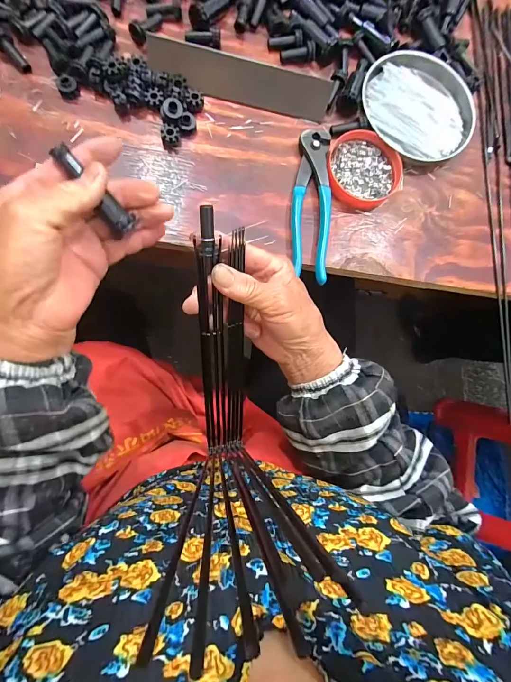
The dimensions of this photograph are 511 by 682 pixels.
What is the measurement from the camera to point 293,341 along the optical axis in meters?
0.286

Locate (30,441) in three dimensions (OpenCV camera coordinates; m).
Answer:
(-0.141, 0.063, 0.210)

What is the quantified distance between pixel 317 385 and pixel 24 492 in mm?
235

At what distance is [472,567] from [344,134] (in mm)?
405

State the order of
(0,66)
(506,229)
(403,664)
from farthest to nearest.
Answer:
(506,229), (0,66), (403,664)

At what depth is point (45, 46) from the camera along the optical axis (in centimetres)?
33.3

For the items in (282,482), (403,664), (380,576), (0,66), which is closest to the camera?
(403,664)

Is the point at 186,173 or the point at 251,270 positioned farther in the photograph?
the point at 186,173

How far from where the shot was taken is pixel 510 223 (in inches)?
15.40

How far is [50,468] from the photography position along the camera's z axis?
0.808ft

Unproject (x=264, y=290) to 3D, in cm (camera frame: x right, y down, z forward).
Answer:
(0.7, -3.9, 26.2)

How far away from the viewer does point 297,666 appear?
149mm

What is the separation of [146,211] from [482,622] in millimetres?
324

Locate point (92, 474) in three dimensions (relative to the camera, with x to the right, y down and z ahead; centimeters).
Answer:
(-19.8, 16.3, 40.7)

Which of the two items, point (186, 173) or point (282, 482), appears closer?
point (282, 482)

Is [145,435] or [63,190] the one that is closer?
[63,190]

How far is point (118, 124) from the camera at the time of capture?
13.47 inches

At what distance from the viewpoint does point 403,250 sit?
0.367 m

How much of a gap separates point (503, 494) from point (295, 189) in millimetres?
1328

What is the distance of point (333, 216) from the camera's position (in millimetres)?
358

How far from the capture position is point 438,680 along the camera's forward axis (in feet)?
0.475

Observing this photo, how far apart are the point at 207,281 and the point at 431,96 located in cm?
36.8

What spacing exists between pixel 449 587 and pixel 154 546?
17.0 cm
